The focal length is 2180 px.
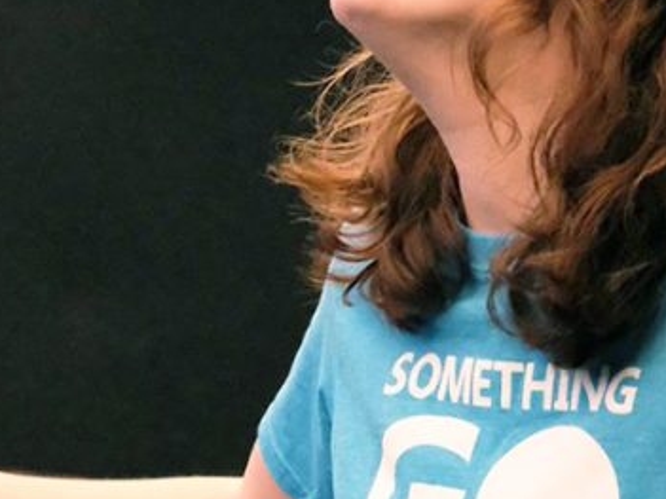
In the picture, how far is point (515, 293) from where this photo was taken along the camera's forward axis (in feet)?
3.34

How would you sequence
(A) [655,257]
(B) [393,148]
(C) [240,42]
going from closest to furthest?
(A) [655,257] → (B) [393,148] → (C) [240,42]

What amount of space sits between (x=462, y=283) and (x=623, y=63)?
0.14m

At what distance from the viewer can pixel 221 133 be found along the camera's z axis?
460 cm

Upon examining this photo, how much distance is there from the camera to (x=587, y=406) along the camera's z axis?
98cm

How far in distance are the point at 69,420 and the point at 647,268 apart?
12.8ft

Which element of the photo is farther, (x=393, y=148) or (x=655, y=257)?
(x=393, y=148)

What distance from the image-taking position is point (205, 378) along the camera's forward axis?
4.65 meters

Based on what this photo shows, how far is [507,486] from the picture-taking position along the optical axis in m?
0.99

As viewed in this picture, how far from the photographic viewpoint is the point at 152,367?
15.4 feet

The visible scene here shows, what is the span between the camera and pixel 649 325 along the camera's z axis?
982 mm

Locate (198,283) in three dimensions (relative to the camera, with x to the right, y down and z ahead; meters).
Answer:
(-0.28, 0.07, 4.66)

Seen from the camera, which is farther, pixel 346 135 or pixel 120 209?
pixel 120 209

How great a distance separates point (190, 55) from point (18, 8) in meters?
0.42

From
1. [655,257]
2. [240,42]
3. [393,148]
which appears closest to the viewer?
[655,257]

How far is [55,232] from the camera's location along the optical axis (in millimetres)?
4789

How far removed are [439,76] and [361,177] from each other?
167 millimetres

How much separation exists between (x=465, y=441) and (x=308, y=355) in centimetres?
21

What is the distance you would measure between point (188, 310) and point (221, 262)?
129 mm

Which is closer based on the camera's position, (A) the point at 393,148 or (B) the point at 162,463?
(A) the point at 393,148

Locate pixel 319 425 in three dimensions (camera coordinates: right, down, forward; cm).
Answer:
(-1, 10, 118)

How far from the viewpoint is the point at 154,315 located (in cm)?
471

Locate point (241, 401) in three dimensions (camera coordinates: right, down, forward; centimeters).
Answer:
(-19, 32, 461)
